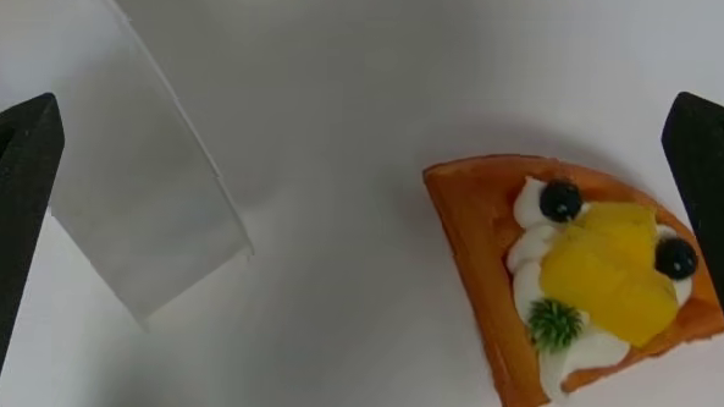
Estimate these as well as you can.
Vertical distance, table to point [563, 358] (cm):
4
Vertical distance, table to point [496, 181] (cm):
3
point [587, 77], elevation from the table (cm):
0
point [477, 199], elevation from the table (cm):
3
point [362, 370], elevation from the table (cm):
0
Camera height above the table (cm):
27
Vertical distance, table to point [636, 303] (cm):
5
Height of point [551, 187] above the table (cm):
4
